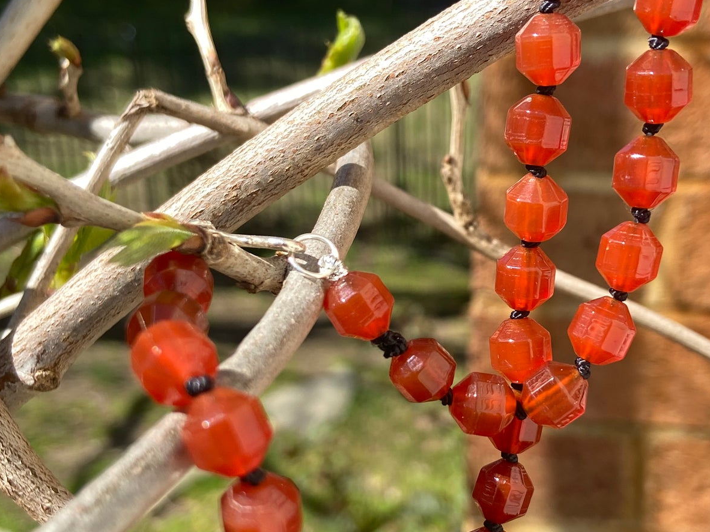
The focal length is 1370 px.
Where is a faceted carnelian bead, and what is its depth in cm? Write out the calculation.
Position in the image: (172, 361)
Edges: (145, 387), (203, 334)
Apparent size = sqrt((203 - 145)^2 + (387 - 334)^2) = 79 px
Actual size: about 1.0 cm
Distance from the camera = focal length * actual size / apparent size = 1370 * 1.0 / 79 = 17.3 cm
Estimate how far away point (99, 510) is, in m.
0.147
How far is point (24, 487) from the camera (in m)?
0.190
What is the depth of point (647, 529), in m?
0.327
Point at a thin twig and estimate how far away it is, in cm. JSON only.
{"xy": [205, 30], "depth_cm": 25.1}
